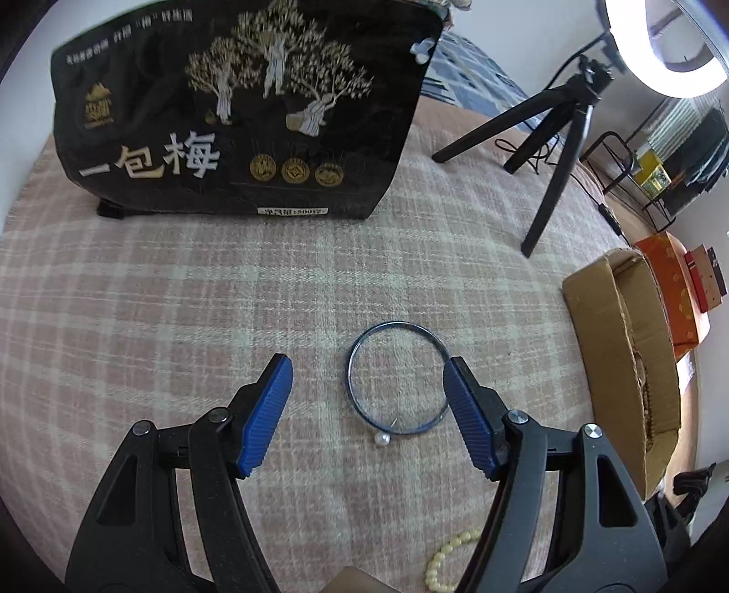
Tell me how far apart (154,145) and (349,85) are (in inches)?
4.67

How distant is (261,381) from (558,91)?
287mm

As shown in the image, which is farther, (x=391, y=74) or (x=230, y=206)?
(x=230, y=206)

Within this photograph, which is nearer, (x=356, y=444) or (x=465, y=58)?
(x=356, y=444)

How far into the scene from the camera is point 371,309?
174 mm

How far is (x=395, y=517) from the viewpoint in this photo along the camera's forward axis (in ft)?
0.40

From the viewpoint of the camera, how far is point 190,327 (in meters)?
0.14

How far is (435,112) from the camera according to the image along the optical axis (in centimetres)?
30.8

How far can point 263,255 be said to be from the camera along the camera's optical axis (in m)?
0.17

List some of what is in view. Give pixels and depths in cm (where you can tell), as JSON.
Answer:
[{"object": "black plum-snack bag", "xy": [237, 105], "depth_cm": 11.3}, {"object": "thin dark metal bangle", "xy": [395, 377]}, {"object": "pink plaid blanket", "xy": [182, 297], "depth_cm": 14.4}]

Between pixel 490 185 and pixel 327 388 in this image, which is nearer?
pixel 327 388

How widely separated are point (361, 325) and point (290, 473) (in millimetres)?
97

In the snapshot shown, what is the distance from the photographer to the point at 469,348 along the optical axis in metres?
0.18

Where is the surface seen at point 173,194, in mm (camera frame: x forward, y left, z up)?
(146, 126, 62)

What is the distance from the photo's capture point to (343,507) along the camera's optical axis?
0.12m

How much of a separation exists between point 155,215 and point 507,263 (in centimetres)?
28.8

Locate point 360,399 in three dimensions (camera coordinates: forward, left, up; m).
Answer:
(0.150, 0.003, -0.063)

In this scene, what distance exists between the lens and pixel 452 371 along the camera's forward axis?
105 millimetres
